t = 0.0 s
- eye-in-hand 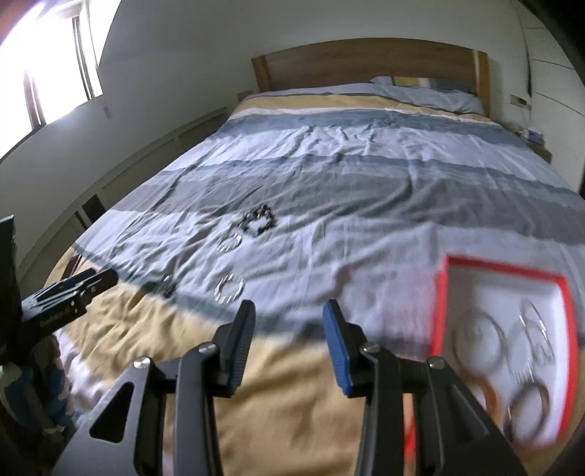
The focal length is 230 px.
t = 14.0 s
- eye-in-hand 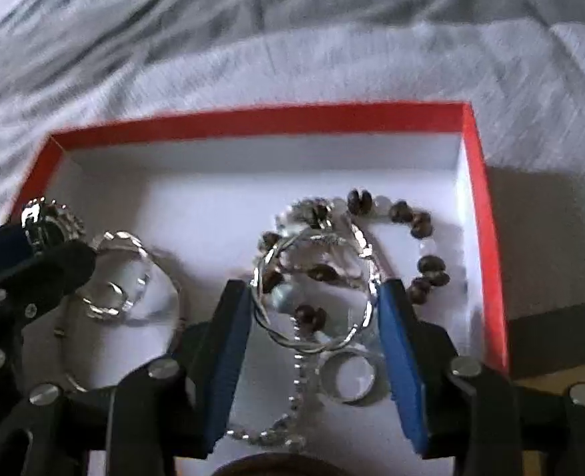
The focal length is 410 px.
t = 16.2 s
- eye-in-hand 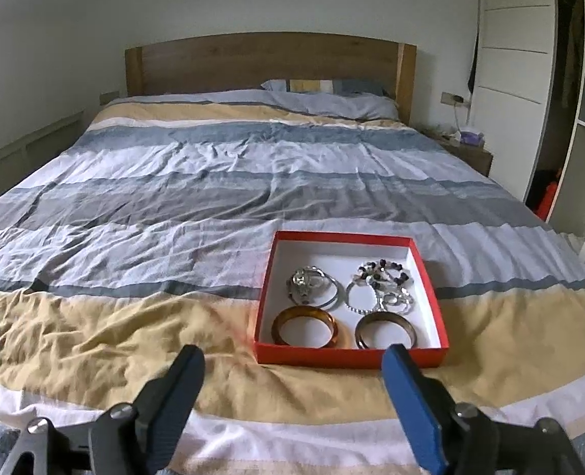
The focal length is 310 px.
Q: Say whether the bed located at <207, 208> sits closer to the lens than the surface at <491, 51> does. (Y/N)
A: Y
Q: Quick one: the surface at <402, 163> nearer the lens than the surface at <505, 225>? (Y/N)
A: N
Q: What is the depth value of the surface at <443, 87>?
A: approx. 178.0 cm
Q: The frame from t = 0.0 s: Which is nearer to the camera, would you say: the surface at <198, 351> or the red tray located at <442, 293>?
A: the surface at <198, 351>
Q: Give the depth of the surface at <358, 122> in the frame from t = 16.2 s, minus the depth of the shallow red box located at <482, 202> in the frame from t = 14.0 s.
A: 135.7 cm
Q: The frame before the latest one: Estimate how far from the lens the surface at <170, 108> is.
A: approx. 22.9 cm
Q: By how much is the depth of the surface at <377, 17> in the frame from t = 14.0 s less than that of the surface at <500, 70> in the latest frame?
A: 119.8 cm
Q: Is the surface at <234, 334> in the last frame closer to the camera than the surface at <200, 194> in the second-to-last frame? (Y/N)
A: N
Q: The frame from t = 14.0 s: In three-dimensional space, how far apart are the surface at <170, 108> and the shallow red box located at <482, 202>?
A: approx. 18.4 cm
